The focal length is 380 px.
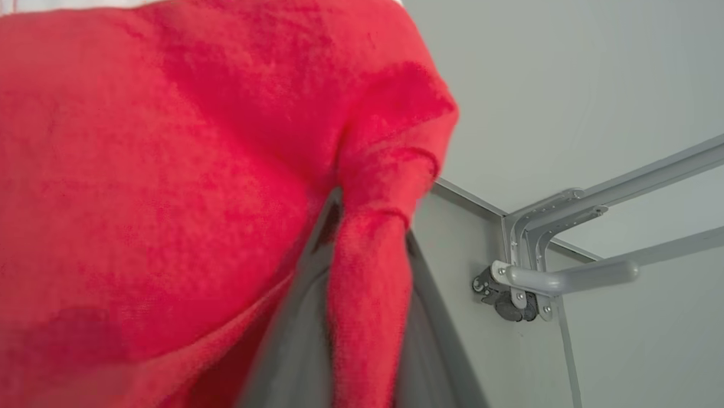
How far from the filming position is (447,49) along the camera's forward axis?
20.82 inches

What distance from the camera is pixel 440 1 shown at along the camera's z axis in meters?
0.47

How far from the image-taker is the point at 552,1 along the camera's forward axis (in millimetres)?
443

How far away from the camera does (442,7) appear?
48.0cm
